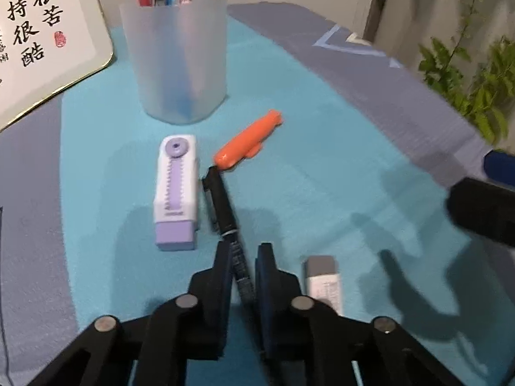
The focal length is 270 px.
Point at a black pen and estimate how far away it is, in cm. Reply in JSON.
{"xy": [223, 211], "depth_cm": 14.5}
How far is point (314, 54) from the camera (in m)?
0.284
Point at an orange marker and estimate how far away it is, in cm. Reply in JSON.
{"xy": [249, 139], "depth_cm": 17.7}
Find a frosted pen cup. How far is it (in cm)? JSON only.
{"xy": [176, 61], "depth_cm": 15.6}
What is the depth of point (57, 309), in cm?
10.8
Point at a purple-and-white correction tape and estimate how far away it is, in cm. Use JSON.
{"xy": [178, 192], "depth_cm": 14.3}
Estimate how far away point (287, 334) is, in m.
0.071
